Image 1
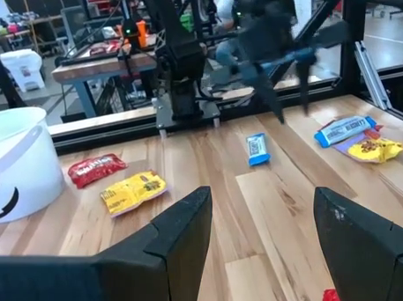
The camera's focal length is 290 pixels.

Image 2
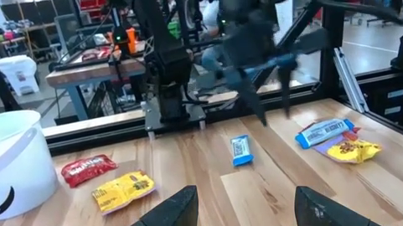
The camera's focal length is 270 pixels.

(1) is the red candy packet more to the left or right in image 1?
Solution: left
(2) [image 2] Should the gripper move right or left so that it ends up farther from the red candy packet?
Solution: right
